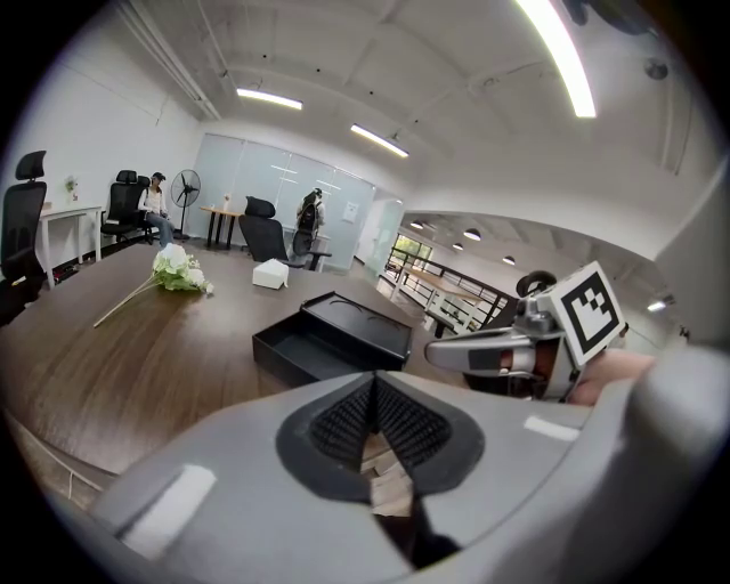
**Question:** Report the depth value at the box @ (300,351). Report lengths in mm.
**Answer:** approx. 313 millimetres

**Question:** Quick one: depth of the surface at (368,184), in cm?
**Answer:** approx. 380.1 centimetres

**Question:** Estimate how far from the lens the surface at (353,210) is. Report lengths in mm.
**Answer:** approx. 3928 millimetres

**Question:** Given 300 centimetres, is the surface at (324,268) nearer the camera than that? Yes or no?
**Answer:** no

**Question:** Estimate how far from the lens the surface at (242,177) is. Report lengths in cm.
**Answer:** approx. 277.5 centimetres

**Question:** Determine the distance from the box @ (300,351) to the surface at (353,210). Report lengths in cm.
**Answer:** approx. 416.9 centimetres

